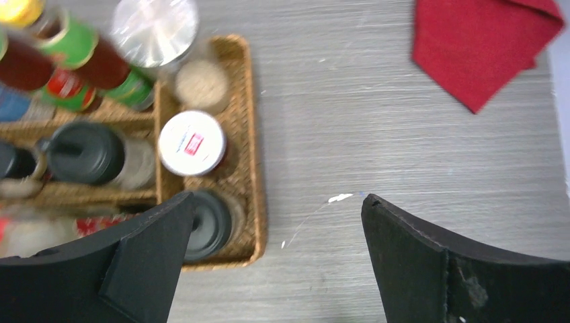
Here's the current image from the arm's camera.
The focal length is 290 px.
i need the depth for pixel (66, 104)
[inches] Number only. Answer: 13.3
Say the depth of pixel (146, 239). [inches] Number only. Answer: 3.9
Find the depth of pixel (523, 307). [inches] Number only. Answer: 2.1
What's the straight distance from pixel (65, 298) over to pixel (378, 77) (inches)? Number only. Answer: 15.2
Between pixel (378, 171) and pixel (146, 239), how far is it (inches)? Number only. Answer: 12.4
